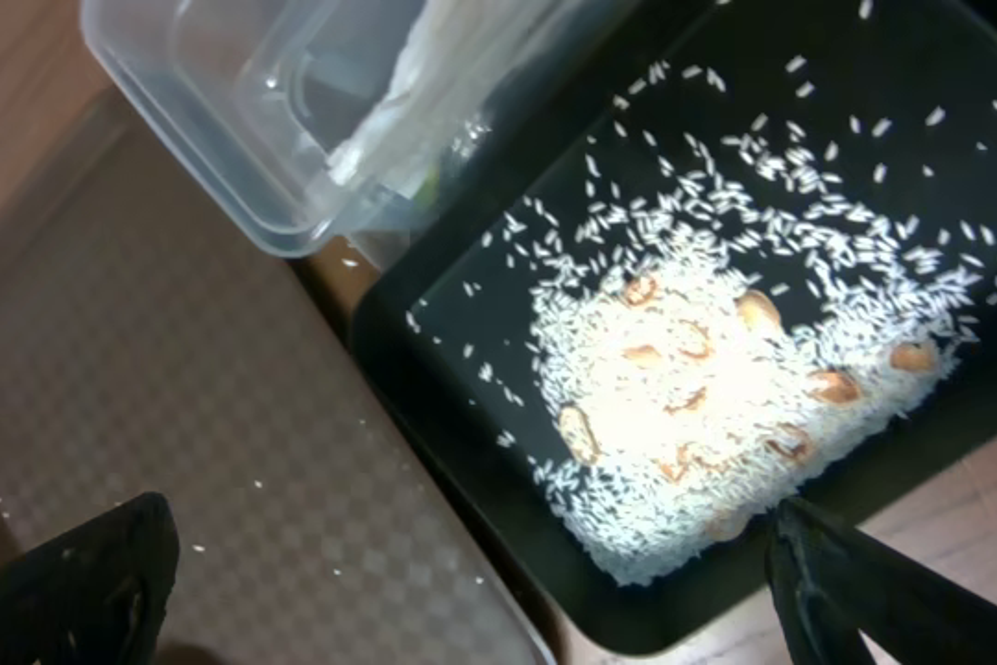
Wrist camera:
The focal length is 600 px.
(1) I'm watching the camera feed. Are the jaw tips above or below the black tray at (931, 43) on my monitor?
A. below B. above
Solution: A.
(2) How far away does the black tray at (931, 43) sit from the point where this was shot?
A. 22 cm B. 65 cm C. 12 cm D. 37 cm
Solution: A.
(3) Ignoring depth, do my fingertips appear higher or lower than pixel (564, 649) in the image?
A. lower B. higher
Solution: B.
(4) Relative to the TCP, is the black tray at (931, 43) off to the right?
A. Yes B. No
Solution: A.
